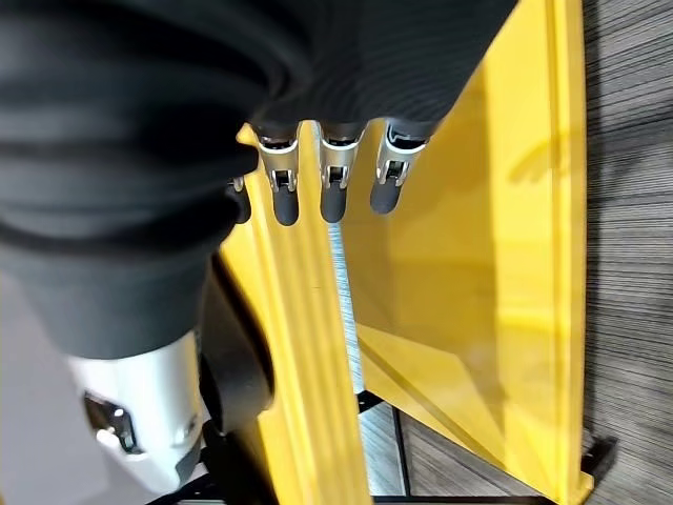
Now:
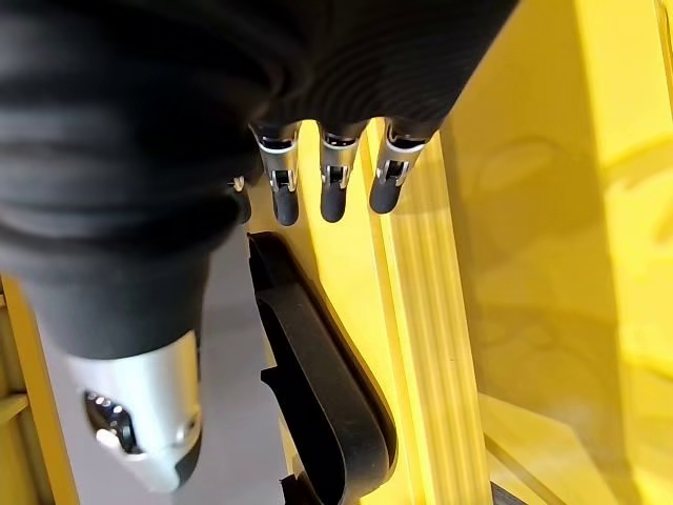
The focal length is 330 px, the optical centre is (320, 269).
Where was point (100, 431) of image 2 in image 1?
on the gripper
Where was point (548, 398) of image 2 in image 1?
[445, 335]
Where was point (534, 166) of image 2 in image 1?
hidden
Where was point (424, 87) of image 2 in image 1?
on the gripper
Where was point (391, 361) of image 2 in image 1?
[262, 290]
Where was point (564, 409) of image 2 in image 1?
[457, 345]
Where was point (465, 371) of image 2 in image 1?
[333, 298]
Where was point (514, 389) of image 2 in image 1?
[420, 330]
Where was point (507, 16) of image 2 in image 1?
on the gripper
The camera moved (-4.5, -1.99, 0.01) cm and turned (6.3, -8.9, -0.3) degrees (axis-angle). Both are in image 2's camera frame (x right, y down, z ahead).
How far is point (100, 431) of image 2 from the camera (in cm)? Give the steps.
Same point in image 1: it moves with the camera, so can't triangulate
Depth by eye: about 7.1 cm
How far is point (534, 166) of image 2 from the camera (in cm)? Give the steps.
Same point in image 1: hidden, so can't triangulate
Depth by eye: about 38.6 cm
